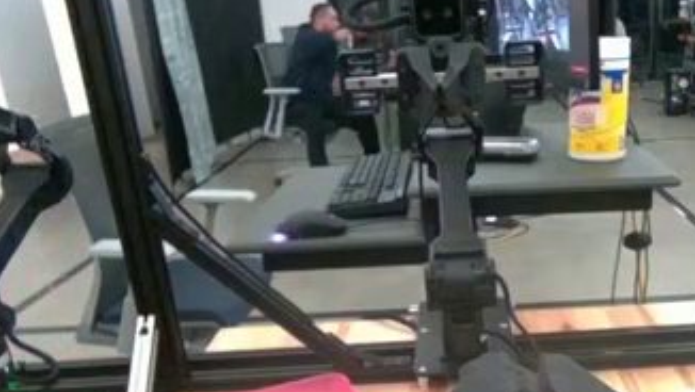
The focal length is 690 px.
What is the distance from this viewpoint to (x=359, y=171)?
152.7cm

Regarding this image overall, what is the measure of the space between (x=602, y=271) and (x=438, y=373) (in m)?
2.599

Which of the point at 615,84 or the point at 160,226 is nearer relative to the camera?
the point at 160,226

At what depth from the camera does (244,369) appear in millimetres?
877

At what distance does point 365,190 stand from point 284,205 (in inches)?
6.24

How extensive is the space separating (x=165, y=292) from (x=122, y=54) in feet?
0.882

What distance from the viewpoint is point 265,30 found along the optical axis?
235.01 inches

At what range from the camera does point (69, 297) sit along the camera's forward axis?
3569 millimetres

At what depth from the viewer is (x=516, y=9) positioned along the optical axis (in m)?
1.290

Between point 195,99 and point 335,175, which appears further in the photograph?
point 195,99

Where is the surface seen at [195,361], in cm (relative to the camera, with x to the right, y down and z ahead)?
(-19.1, 21.2, 90.2)

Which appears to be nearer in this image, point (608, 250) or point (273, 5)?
point (608, 250)

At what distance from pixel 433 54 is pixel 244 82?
5451mm

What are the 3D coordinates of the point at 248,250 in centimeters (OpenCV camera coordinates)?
(-16.2, 9.4, 120.0)

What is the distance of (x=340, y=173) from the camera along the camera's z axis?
155.3 cm

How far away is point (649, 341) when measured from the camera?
2.666 ft

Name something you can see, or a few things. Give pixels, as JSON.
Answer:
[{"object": "person", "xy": [318, 43]}]

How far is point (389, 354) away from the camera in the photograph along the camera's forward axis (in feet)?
2.819
